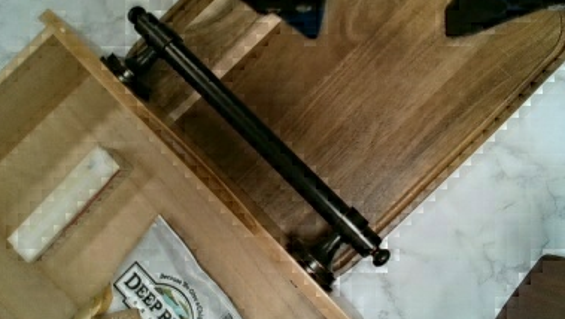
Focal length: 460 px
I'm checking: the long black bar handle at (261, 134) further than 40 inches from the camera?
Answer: nope
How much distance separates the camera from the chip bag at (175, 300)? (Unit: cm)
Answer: About 39.9 centimetres.
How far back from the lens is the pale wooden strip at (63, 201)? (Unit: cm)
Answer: Maybe 40.5 centimetres.
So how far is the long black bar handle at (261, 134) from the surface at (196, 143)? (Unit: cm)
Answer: The distance is about 10.2 centimetres.
